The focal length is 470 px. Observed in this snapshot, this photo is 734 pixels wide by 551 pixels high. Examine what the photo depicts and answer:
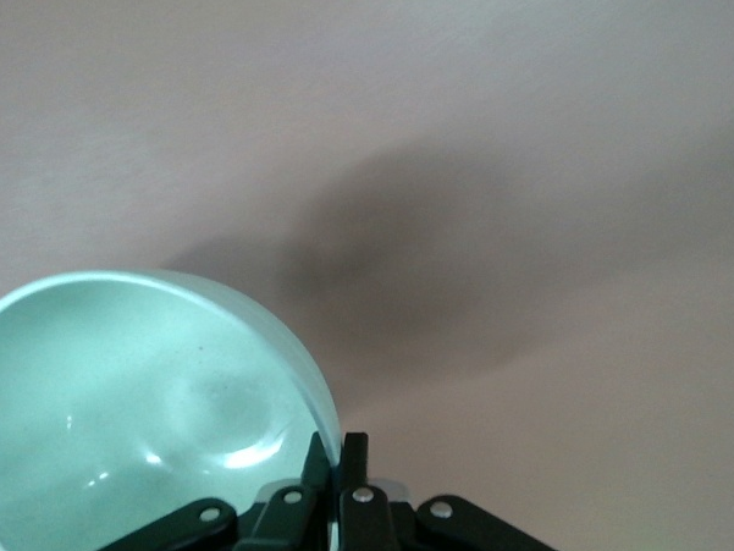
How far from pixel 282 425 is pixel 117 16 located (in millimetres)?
210

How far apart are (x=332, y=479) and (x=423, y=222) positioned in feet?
0.494

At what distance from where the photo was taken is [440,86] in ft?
0.752

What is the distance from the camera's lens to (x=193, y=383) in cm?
19.5

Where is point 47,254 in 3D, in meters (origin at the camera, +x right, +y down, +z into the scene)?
(-0.190, -0.012, 0.280)

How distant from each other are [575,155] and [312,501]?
8.02 inches

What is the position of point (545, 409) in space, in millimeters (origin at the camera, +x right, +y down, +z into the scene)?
(111, 83, 290)

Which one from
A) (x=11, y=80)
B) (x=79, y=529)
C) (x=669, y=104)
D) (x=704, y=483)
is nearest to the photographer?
(x=79, y=529)

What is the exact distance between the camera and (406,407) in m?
0.298

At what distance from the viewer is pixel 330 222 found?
0.848 ft

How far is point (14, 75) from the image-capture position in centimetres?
24.5

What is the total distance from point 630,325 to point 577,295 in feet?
0.123

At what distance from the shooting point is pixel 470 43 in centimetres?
22.1

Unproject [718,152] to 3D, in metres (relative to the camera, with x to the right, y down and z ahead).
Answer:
(0.172, -0.060, 0.228)

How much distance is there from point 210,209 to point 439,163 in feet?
0.415

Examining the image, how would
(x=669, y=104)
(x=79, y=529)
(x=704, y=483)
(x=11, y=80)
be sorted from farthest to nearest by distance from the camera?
(x=704, y=483) → (x=11, y=80) → (x=669, y=104) → (x=79, y=529)

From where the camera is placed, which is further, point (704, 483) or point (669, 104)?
point (704, 483)

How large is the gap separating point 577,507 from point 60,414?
1.026 feet

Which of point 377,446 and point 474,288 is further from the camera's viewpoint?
point 377,446

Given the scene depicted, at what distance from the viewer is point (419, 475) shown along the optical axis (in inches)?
12.48

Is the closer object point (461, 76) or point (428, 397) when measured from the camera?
point (461, 76)

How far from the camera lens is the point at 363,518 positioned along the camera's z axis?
105 millimetres

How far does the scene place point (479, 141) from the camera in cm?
23.7
